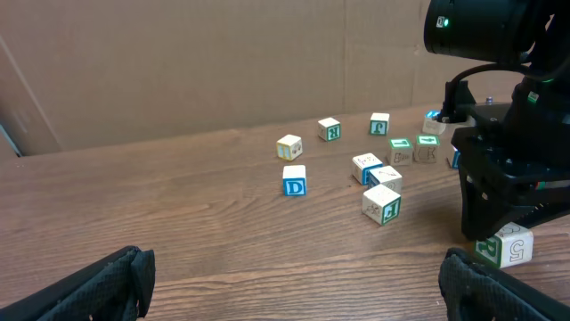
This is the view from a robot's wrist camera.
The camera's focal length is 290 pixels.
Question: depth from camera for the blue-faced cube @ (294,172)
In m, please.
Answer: 0.386

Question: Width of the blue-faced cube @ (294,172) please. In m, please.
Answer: 0.029

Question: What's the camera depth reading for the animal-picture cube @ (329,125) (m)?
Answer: 0.509

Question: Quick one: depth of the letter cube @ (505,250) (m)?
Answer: 0.241

